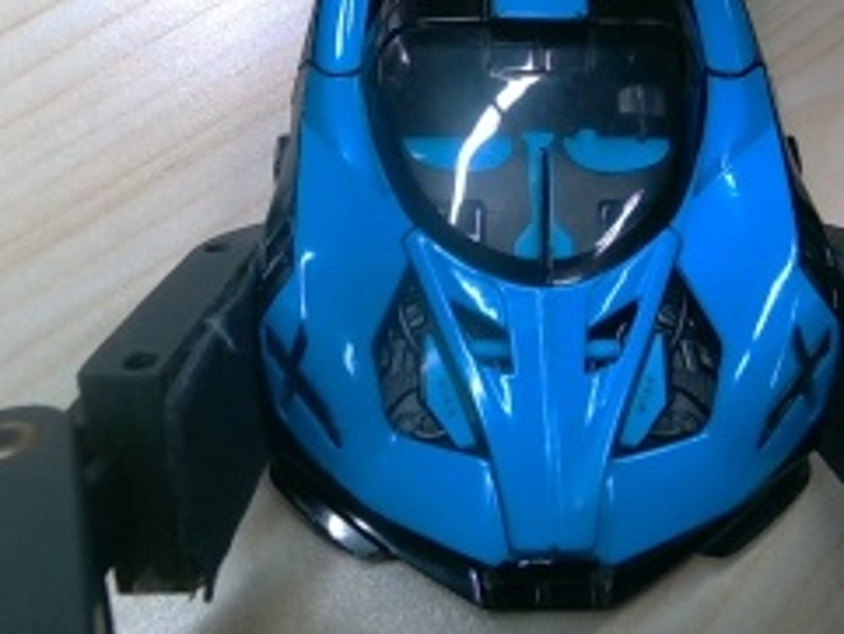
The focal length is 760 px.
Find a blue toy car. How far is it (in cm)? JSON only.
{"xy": [548, 331], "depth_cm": 7.7}
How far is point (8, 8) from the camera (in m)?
0.14
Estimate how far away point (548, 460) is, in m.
0.07
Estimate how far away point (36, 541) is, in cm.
5.0
